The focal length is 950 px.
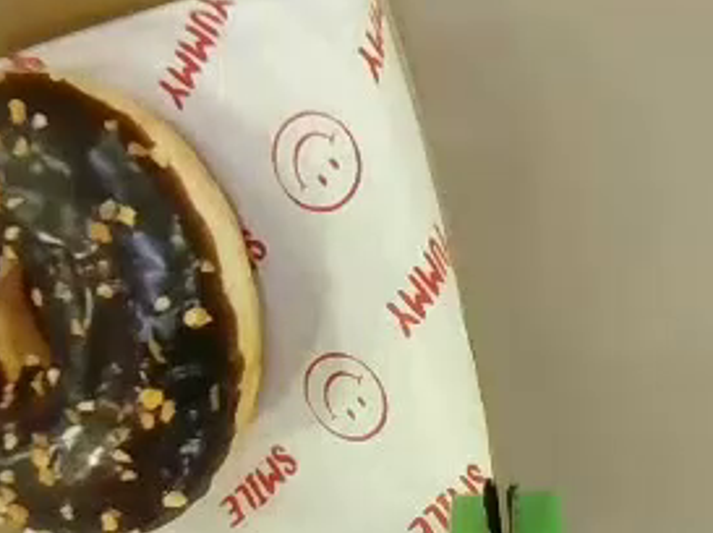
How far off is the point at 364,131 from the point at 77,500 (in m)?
0.08

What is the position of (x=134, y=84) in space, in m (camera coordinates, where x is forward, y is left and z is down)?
(0.162, 0.039, -0.032)

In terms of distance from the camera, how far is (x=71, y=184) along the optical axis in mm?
149

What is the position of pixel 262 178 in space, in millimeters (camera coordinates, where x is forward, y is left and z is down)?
(157, 16, -15)

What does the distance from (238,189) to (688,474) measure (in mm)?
314

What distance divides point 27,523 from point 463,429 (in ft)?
0.28

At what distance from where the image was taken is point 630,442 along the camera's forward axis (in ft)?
1.29

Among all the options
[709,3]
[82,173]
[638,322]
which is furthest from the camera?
[638,322]

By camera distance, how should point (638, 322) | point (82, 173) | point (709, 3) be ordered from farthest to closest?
point (638, 322), point (709, 3), point (82, 173)

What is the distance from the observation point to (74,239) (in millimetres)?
151

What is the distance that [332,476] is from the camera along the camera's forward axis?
0.541ft

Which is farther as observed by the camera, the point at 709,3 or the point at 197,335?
the point at 709,3

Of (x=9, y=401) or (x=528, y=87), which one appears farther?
(x=528, y=87)

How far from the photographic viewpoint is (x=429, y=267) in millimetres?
150

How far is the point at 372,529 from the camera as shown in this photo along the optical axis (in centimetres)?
16.4

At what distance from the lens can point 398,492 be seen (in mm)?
161

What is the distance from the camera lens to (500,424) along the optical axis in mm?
383

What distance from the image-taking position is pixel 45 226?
153mm

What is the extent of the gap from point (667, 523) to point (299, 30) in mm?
341

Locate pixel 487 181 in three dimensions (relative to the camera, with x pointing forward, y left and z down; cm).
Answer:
(34.6, -4.8, -3.1)

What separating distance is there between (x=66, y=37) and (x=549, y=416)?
0.28 metres

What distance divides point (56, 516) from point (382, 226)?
0.264 feet

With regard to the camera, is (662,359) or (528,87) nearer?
(528,87)
